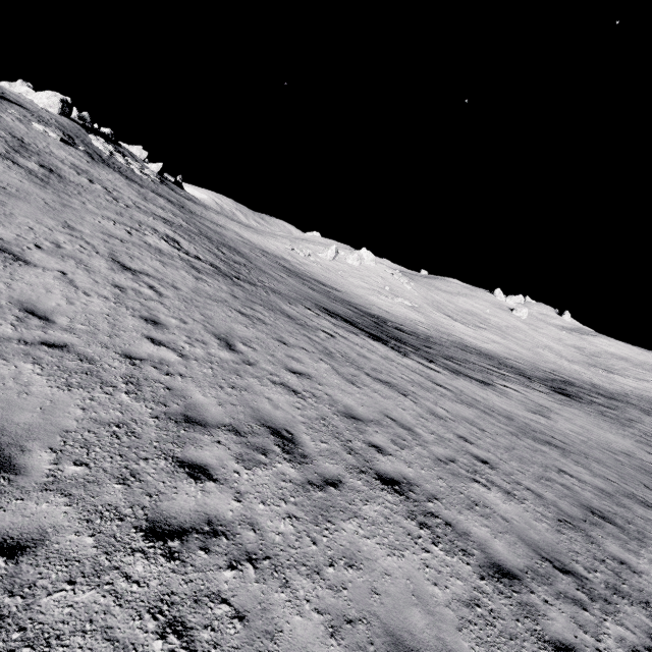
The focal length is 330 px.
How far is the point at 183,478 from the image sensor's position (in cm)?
462

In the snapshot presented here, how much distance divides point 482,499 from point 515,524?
2.35 ft

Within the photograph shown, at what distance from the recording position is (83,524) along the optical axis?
11.7 feet

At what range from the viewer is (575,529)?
7.61 m

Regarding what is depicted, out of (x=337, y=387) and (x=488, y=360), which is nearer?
(x=337, y=387)

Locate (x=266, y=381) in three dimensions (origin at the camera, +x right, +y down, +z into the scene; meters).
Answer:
(-1.51, 1.41, 8.26)

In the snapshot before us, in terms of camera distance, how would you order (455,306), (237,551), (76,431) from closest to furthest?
(237,551) < (76,431) < (455,306)

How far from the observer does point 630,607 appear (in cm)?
580

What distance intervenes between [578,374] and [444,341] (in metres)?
29.8

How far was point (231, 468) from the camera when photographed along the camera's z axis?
16.9 ft

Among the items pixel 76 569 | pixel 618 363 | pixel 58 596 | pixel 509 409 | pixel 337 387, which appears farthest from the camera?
pixel 618 363

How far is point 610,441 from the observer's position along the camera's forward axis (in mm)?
17672

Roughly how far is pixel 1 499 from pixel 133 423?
5.87ft

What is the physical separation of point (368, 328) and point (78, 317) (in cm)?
1627

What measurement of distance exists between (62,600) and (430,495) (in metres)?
5.83

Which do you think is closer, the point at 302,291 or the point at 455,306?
the point at 302,291

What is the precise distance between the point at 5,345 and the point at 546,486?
13.0 m

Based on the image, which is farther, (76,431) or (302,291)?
(302,291)

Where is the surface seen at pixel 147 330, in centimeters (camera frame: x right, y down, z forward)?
(-447, 11, 815)

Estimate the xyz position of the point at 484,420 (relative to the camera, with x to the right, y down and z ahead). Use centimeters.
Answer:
(619, 368, 1273)

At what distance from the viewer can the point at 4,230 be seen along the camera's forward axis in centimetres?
1008

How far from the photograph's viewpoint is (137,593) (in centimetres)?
318

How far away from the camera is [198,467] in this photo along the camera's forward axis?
16.1 feet
